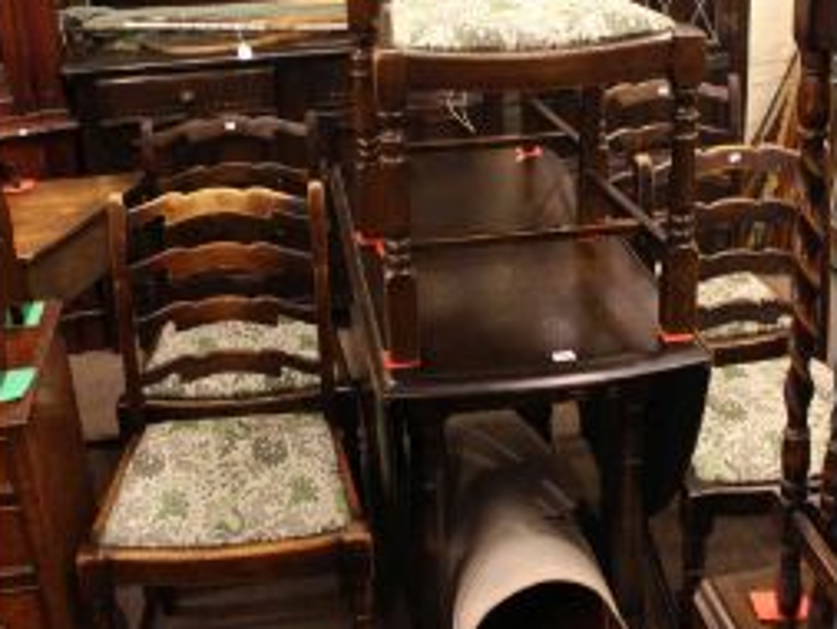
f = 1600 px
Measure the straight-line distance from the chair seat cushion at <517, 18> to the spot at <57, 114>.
1.99 m
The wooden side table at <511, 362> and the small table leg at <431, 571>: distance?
0.42 m
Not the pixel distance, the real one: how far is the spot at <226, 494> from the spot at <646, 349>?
0.72 m
